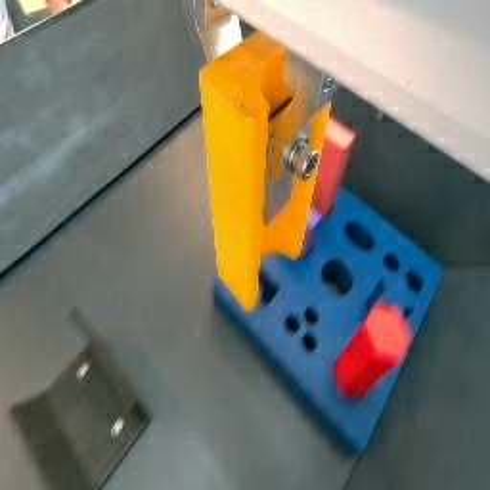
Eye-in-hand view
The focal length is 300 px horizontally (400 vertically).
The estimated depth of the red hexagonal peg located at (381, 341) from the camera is 0.26m.
